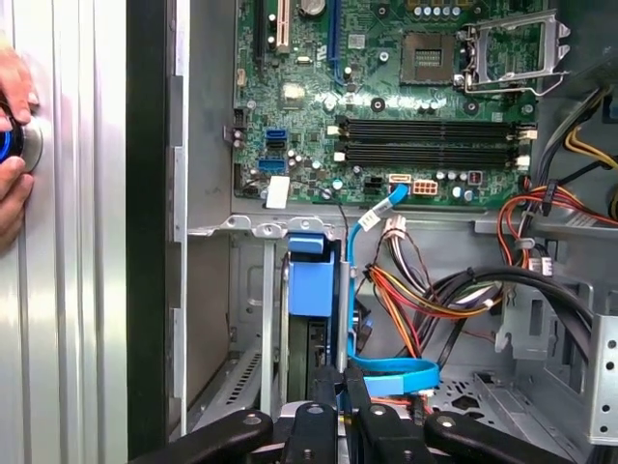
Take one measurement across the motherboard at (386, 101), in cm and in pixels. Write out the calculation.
Real size ≈ 24.4 cm
Edges: (234, 98), (535, 104)
Apparent size = sqrt((535 - 234)^2 + (104 - 98)^2) = 301 px
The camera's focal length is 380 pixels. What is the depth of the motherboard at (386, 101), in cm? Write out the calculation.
Distance = focal length * real size / apparent size = 380 * 24.4 / 301 = 30.8 cm
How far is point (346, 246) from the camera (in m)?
0.27
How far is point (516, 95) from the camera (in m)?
0.30
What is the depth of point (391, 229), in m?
0.30
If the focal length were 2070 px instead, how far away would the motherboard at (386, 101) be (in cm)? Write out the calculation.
Distance = focal length * real size / apparent size = 2070 * 24.4 / 301 = 167.8 cm
